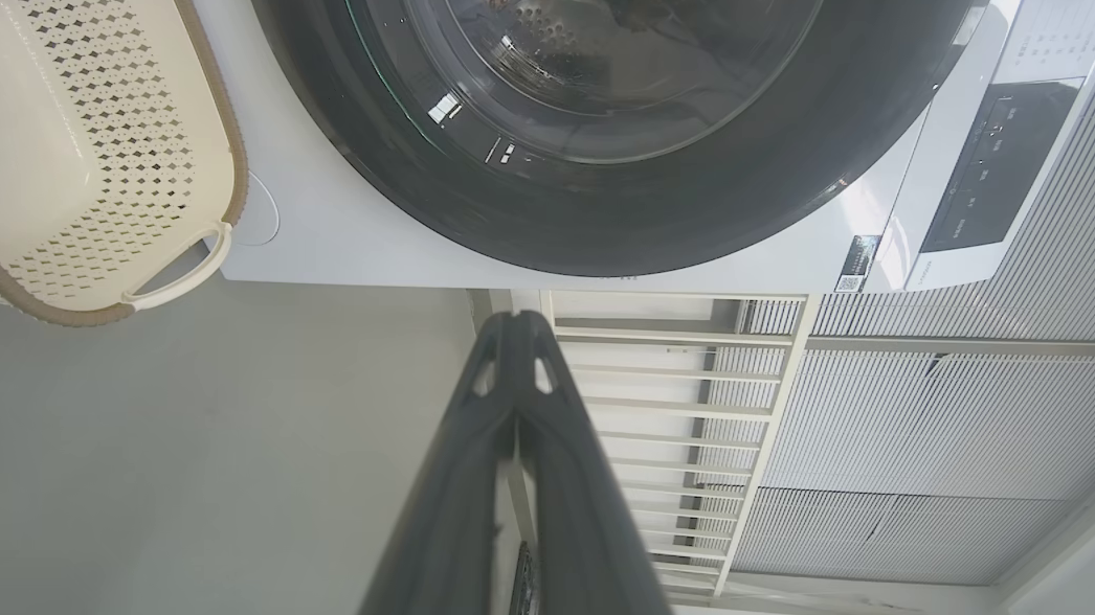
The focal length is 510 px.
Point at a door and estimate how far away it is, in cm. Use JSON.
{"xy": [362, 111], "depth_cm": 37.4}
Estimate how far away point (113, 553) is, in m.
0.447
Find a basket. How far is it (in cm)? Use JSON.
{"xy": [195, 80], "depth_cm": 40.9}
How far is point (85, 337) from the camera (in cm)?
42.7
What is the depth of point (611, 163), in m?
0.397
